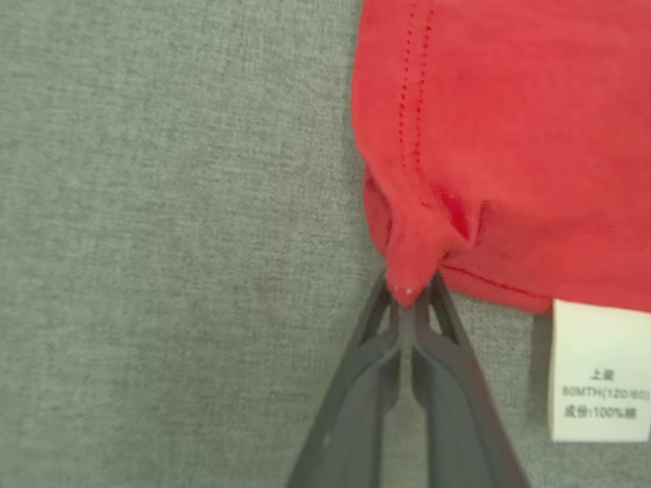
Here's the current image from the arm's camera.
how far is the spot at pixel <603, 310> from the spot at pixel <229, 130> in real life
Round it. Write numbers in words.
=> Ten centimetres.
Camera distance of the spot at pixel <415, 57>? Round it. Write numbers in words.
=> Eleven centimetres.
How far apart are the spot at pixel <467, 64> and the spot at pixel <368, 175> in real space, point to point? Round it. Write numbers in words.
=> Four centimetres.
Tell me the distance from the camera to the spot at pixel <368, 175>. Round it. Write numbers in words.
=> Ten centimetres.
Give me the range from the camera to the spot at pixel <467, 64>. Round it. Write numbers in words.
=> Eleven centimetres.
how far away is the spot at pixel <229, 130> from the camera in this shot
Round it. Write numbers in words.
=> Eleven centimetres.
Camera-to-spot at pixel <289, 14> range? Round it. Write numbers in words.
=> Eleven centimetres.
